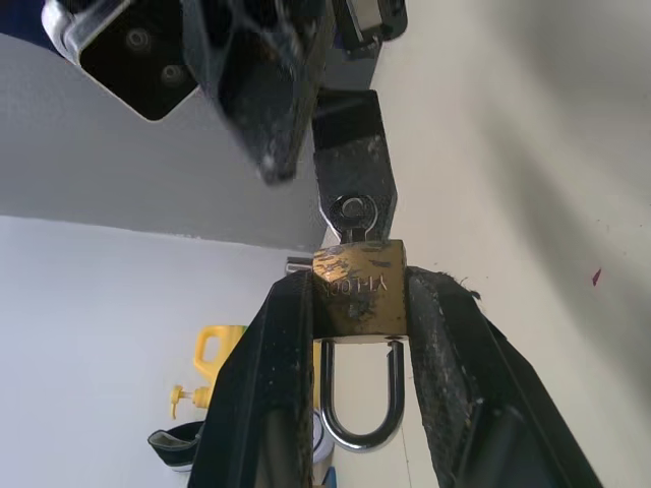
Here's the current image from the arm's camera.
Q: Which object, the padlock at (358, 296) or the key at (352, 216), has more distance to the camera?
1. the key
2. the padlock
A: 1
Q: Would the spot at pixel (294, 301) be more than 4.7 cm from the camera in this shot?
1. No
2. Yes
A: 2
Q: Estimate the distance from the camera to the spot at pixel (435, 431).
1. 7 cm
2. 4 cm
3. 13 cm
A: 1
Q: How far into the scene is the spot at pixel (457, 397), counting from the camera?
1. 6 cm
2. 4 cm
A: 1
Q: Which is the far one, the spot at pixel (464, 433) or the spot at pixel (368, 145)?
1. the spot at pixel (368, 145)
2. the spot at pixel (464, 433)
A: 1
